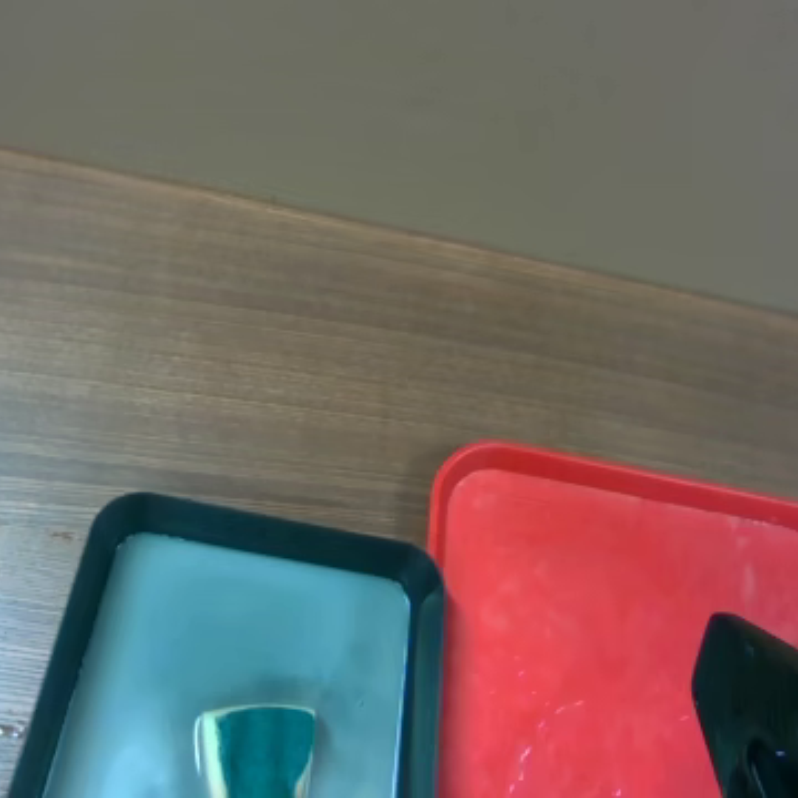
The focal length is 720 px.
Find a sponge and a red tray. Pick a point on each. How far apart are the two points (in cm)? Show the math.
Sponge: pixel (253, 743), depth ~ 33.3 cm
Red tray: pixel (626, 599), depth ~ 43.5 cm
Offset across the image ~ 21.8 cm
Depth offset = 43.5 - 33.3 = 10.2 cm
Straight-line distance = sqrt(offset across the image**2 + depth offset**2) = sqrt(21.8**2 + 10.2**2) = 24.1 cm
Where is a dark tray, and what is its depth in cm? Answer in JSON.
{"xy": [140, 599], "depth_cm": 38.6}
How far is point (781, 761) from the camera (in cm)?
8.1
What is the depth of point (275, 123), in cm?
49.1
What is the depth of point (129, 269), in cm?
49.9
